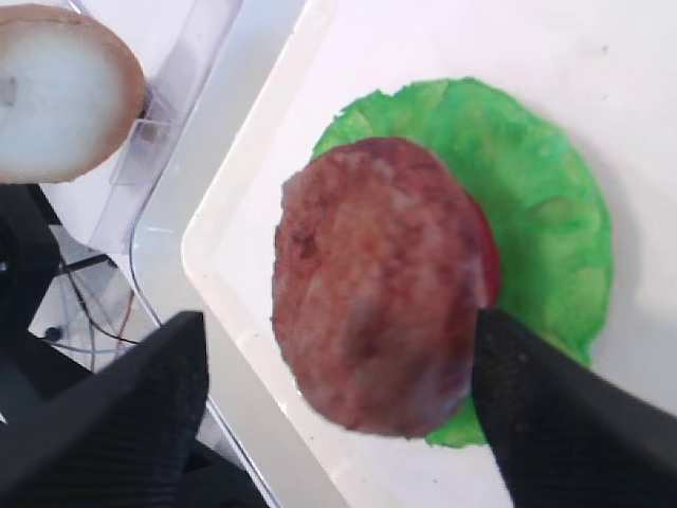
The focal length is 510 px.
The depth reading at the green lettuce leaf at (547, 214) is 5.9 inches.
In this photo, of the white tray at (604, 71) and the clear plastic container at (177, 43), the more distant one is the clear plastic container.
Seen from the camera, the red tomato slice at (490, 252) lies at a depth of 5.9 inches.
